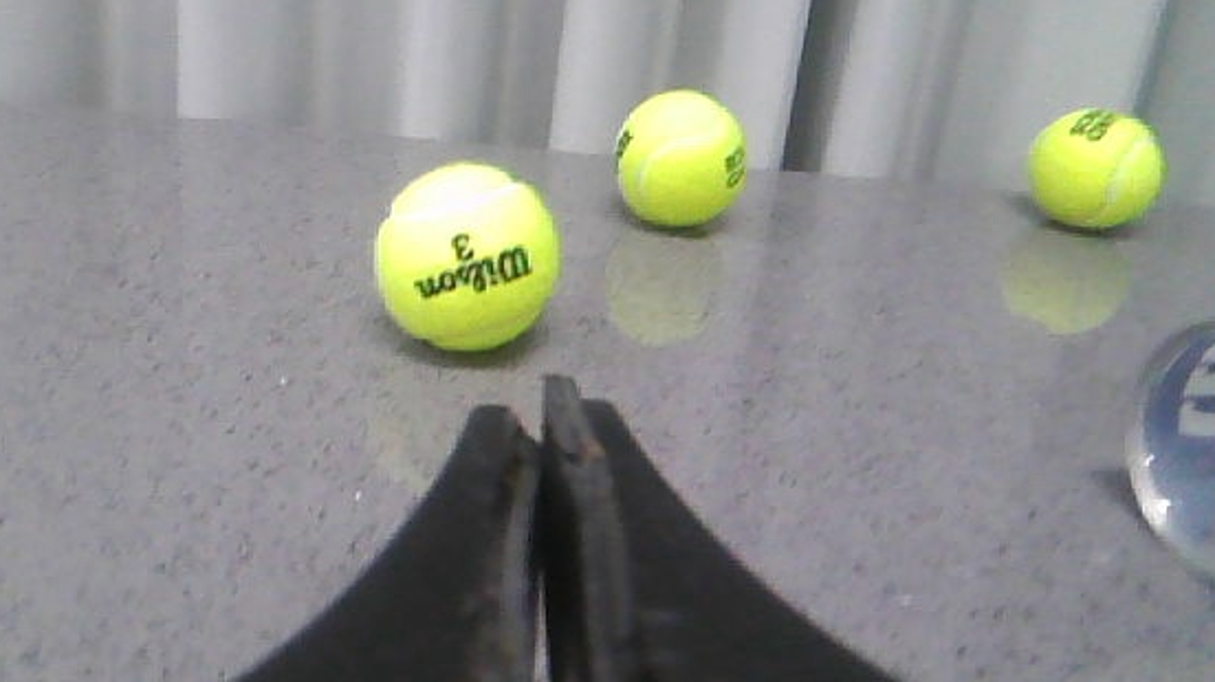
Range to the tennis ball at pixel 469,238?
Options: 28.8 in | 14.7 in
14.7 in
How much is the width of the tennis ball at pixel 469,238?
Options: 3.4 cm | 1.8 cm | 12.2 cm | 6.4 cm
6.4 cm
